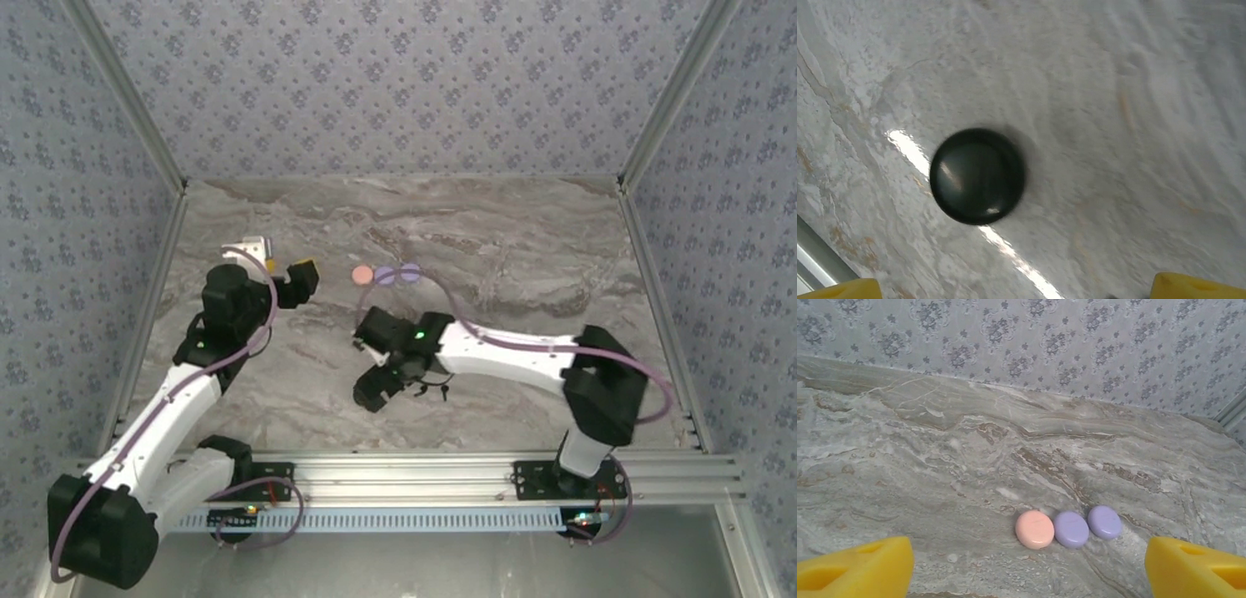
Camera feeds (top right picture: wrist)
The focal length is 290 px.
Relative to where the gripper currently aims, the black case seen at (976, 177) lies 0.019 m left and 0.012 m up.
The black case seen at (976, 177) has a depth from the camera of 0.143 m.
